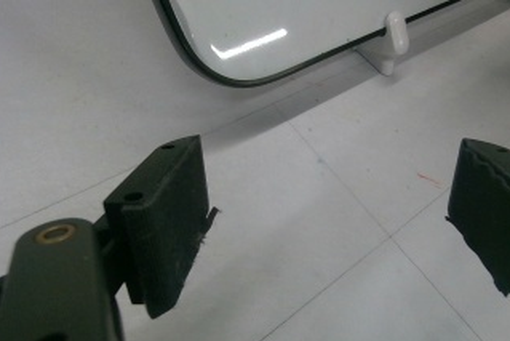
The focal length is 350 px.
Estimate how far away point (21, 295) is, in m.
0.056
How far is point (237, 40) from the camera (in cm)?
14.8
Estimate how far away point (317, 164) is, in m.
0.175
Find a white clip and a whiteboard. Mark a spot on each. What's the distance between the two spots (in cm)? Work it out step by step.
White clip: at (387, 47), depth ≈ 19.8 cm
Whiteboard: at (250, 40), depth ≈ 15.1 cm
Gap across the image ≈ 7.3 cm
Depth gap = 19.8 − 15.1 = 4.7 cm
Straight-line distance = √(gap across the image² + depth gap²) = √(7.3² + 4.7²) = 8.7 cm
